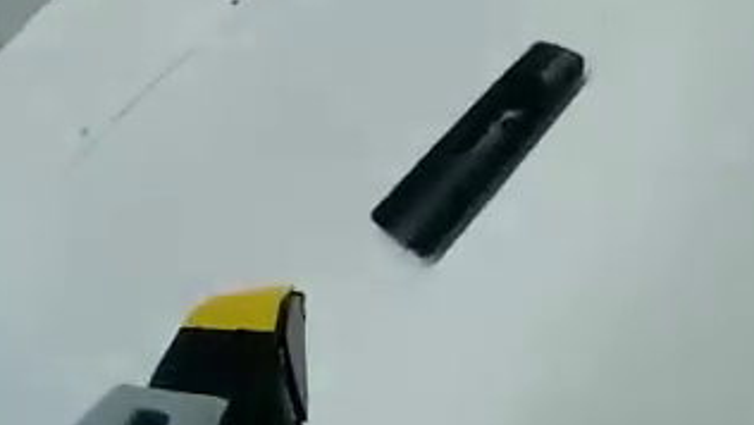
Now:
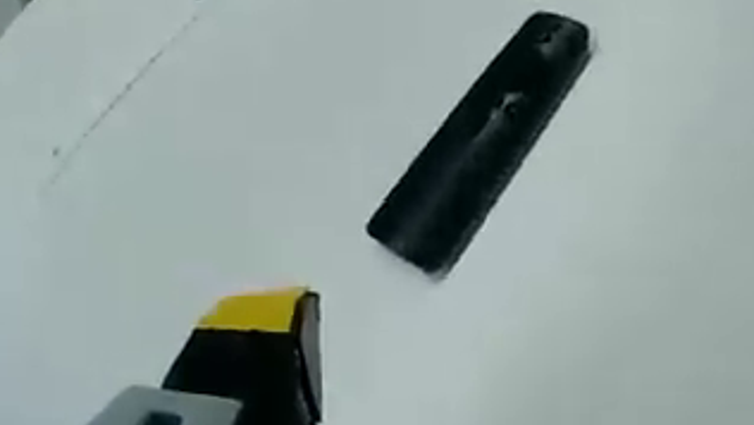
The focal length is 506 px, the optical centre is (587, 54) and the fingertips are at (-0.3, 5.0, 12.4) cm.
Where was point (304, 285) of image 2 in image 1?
[289, 284]
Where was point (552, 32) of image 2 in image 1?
[550, 60]
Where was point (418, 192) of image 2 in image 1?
[421, 187]
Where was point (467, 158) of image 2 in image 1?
[465, 164]
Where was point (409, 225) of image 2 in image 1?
[410, 214]
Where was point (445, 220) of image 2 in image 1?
[442, 213]
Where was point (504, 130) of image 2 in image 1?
[501, 141]
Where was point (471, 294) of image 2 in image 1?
[466, 282]
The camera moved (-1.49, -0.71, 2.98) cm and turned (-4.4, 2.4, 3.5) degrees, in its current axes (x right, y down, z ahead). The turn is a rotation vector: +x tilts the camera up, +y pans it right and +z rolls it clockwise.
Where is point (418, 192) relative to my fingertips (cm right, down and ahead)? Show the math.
Match in image 1: (421, 187)
Lens distortion: small
With the camera's turn undone = (421, 187) rotated by (4.4, -2.4, -3.5) degrees = (408, 158)
Parallax in y = 158 − 192 = -34 px
Pixels from centre = 158 − 54 = 104 px
Depth = (focal length × move down − pixels from centre × move ahead) / parallax = (506 × (-0.71) − 104 × 2.98) / (-34) = (-359.26 − 309.92) / (-34) = -669.18 / (-34) = 19.7 cm
Right of the camera ≈ -7.0 cm
Down from the camera ≈ 5.7 cm
Offset = (right, down, depth) − fingertips = (-7.0, 5.7, 19.7) − (-0.3, 5.0, 12.4) = (-6.7, 0.7, 7.3) cm
Is that point where the fingertips would close? no
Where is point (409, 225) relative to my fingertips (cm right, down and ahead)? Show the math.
Match in image 1: (410, 214)
Lens distortion: large, but it mostly cancels out here
With the camera's turn undone = (410, 214) rotated by (4.4, -2.4, -3.5) degrees = (399, 185)
Parallax in y = 185 − 225 = -40 px
Pixels from centre = 185 − 54 = 131 px
Depth = (focal length × move down − pixels from centre × move ahead) / parallax = (506 × (-0.71) − 131 × 2.98) / (-40) = (-359.26 − 390.38) / (-40) = -749.64 / (-40) = 18.7 cm
Right of the camera ≈ -7.2 cm
Down from the camera ≈ 6.9 cm
Offset = (right, down, depth) − fingertips = (-7.2, 6.9, 18.7) − (-0.3, 5.0, 12.4) = (-6.9, 1.9, 6.3) cm
Is that point where the fingertips would close? no
